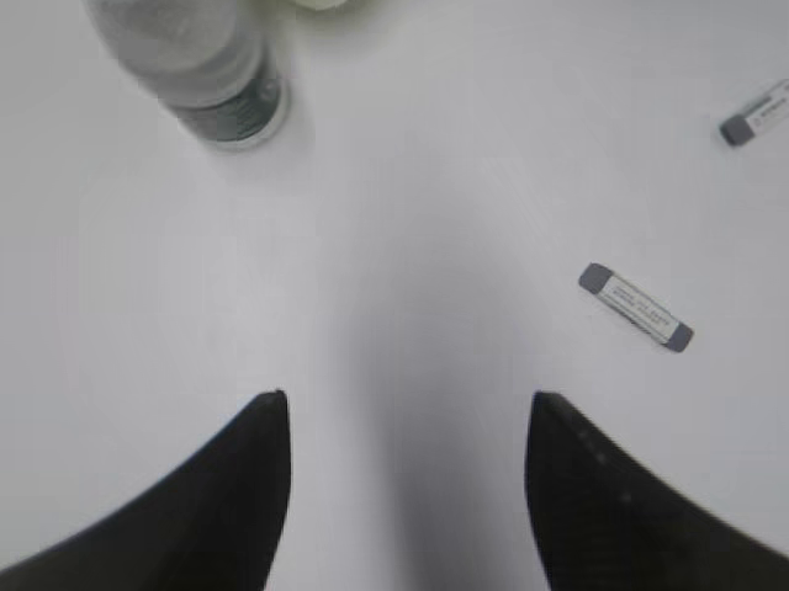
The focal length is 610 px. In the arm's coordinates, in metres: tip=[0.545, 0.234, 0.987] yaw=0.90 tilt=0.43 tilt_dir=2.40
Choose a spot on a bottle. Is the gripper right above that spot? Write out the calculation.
Bottle: pixel (204, 63)
Spot straight below the gripper: (386, 357)
Offset right in the image ≈ -0.072 m
Offset up in the image ≈ 0.116 m
Image right, in the arm's axes = (cos(yaw), sin(yaw)) = (cos(0.90), sin(0.90)) = (0.622, 0.783)
Image up, in the arm's axes = (-sin(yaw), cos(yaw)) = (-0.783, 0.622)
Move = offset right × image right + offset up × image up = -0.072 × (0.622, 0.783) + 0.116 × (-0.783, 0.622) = (-0.136, 0.016) m
Target = tip + move = (0.545, 0.234) + (-0.136, 0.016) = (0.409, 0.250) m
Length of the move = √((-0.136)² + 0.016²) = 0.137 m
Lined up (within 0.02 m)? 0.137 ≥ 0.02, so no
